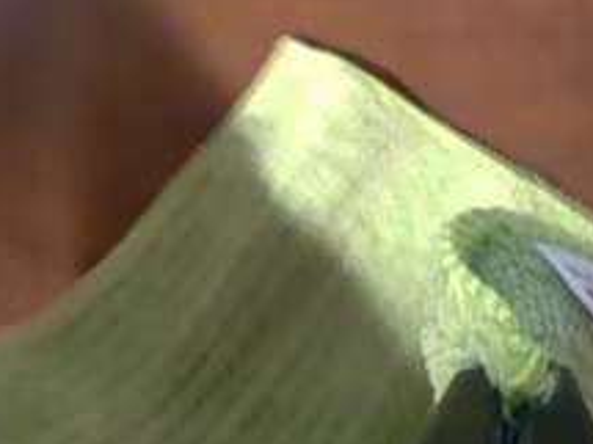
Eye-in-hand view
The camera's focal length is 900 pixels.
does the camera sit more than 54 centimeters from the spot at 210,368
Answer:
No.
